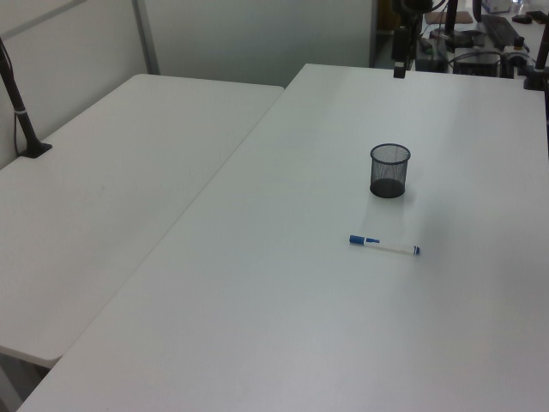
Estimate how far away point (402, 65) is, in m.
0.98
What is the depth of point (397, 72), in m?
0.99
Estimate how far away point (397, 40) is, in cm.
94.0
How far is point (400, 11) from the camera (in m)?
0.94
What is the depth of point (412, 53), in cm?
105.9
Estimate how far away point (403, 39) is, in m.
0.94
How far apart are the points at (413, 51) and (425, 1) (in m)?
0.14
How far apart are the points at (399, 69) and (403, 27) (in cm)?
7.9
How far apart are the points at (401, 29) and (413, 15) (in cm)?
3.8
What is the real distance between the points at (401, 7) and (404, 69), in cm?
11.3
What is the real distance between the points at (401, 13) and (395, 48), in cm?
6.3
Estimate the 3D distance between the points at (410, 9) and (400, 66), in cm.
10.1
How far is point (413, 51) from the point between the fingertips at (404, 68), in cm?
4.7
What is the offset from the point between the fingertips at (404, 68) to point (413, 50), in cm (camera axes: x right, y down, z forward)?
2.3, -4.0, 1.6
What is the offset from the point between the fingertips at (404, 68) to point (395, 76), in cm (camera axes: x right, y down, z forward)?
-2.5, 2.5, -3.4
